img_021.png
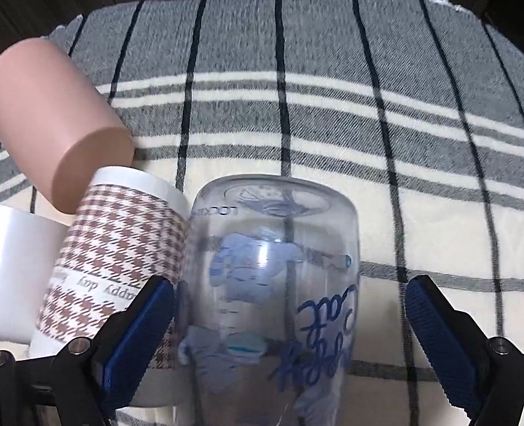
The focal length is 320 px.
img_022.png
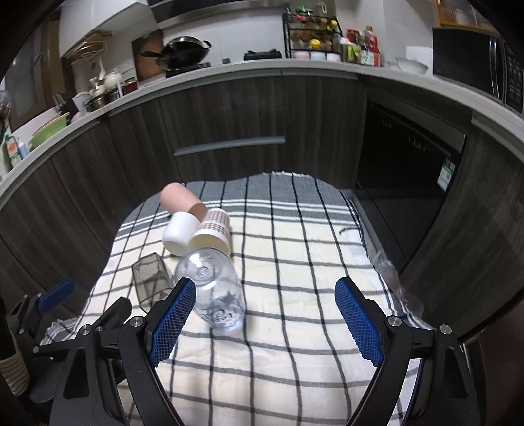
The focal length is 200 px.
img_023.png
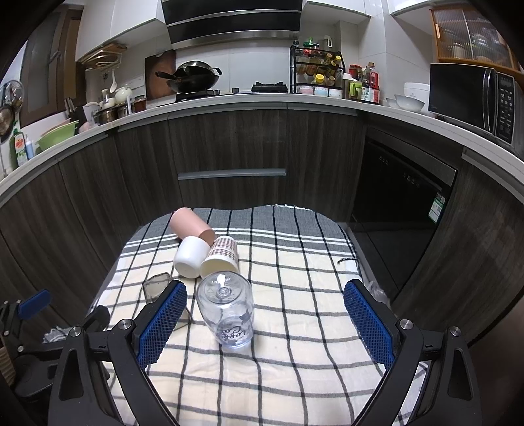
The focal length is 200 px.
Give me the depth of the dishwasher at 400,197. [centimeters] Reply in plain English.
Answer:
Estimated at 63.5 centimeters.
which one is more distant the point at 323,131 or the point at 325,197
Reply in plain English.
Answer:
The point at 325,197, I'd say.
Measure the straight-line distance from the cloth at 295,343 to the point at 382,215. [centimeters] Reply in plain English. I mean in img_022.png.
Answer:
Around 77.1 centimeters.
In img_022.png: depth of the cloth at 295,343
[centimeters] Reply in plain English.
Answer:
It's roughly 24.0 centimeters from the lens.
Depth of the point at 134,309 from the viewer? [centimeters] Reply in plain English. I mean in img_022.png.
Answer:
It's 28.3 centimeters away.
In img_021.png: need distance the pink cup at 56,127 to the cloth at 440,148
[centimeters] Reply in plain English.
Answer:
Best guess: 21.3 centimeters.
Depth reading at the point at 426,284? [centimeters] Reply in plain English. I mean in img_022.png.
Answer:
It's roughly 48.0 centimeters from the lens.
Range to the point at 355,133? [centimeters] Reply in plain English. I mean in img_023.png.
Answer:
I'd estimate 87.4 centimeters.
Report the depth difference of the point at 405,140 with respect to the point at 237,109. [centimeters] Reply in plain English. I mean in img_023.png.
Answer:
-28.2 centimeters.
